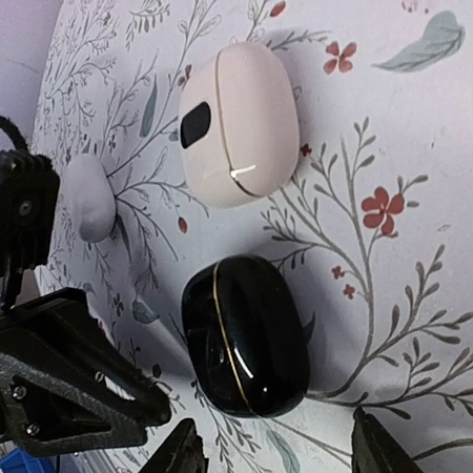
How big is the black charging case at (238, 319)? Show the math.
Real size ~ 4.9 cm
Edges: (219, 261), (270, 415)
Size in the image = sqrt((270 - 219)**2 + (415 - 261)**2) = 162 px
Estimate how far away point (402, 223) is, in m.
0.089
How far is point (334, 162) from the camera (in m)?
0.102
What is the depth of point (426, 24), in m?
0.079
